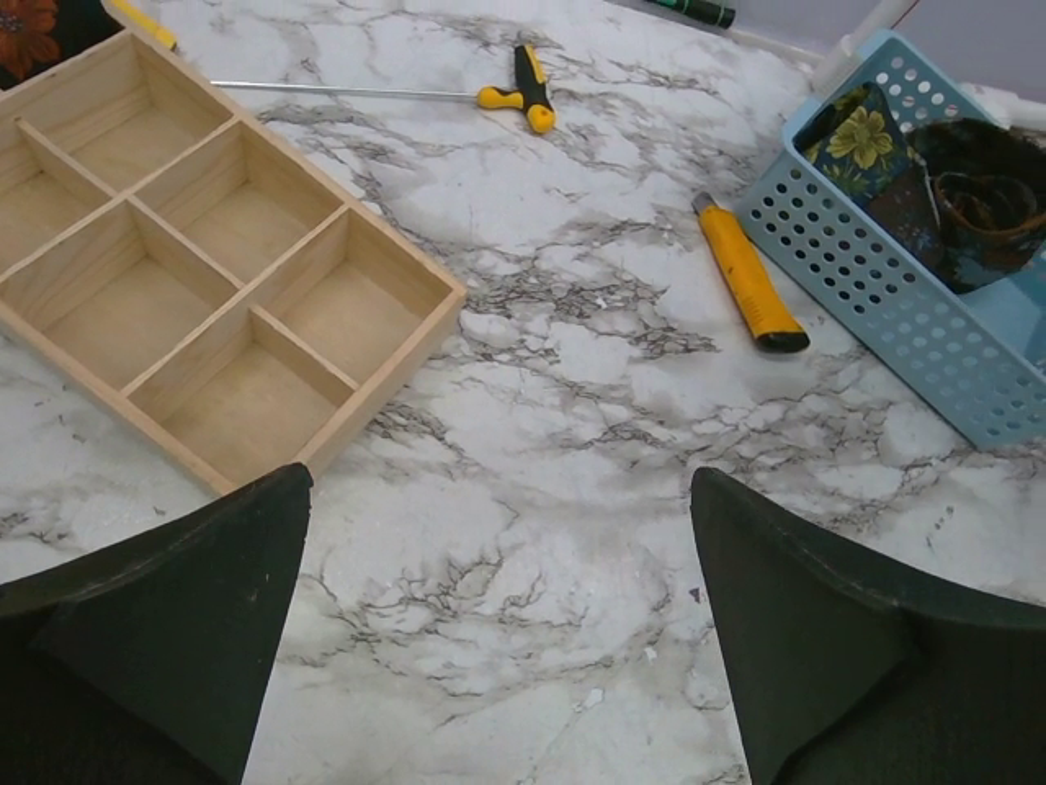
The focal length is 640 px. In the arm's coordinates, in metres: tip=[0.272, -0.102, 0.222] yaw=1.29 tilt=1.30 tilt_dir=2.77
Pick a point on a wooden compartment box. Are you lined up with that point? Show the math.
Wooden compartment box: pixel (201, 278)
Spot straight below the gripper: (395, 592)
Gap right in the picture ≈ -0.115 m
Gap up in the picture ≈ 0.148 m
Picture right, in the arm's axes = (cos(yaw), sin(yaw)) = (cos(1.29), sin(1.29)) = (0.277, 0.961)
Picture up, in the arm's axes = (-sin(yaw), cos(yaw)) = (-0.961, 0.277)
Move = gap right × picture right + gap up × picture up = -0.115 × (0.277, 0.961) + 0.148 × (-0.961, 0.277) = (-0.174, -0.070) m
Target = tip + move = (0.272, -0.102) + (-0.174, -0.070) = (0.098, -0.172) m
Distance to move = √((-0.174)² + (-0.070)²) = 0.188 m
Lined up (within 0.02 m)? 0.188 ≥ 0.02, so no
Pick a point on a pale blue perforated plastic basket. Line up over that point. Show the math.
Pale blue perforated plastic basket: pixel (968, 352)
Spot straight below the gripper: (395, 592)
Gap right in the picture ≈ 0.368 m
Gap up in the picture ≈ 0.161 m
Picture right, in the arm's axes = (cos(yaw), sin(yaw)) = (cos(1.29), sin(1.29)) = (0.277, 0.961)
Picture up, in the arm's axes = (-sin(yaw), cos(yaw)) = (-0.961, 0.277)
Move = gap right × picture right + gap up × picture up = 0.368 × (0.277, 0.961) + 0.161 × (-0.961, 0.277) = (-0.053, 0.398) m
Target = tip + move = (0.272, -0.102) + (-0.053, 0.398) = (0.219, 0.296) m
Distance to move = √((-0.053)² + 0.398²) = 0.402 m
Lined up to begin with (within 0.02 m)? 0.402 ≥ 0.02, so no
